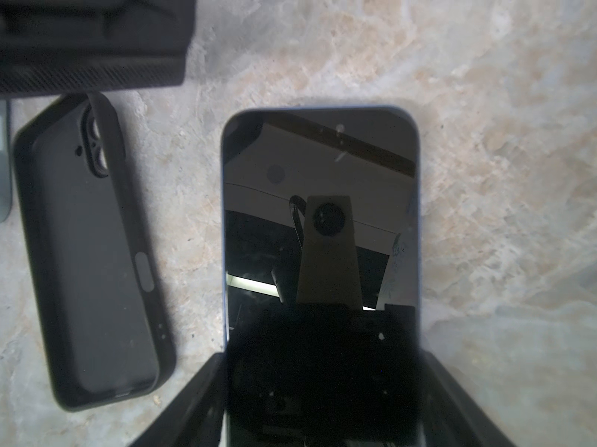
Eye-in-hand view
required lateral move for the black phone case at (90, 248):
Left.
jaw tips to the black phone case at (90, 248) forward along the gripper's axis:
0.060 metres.
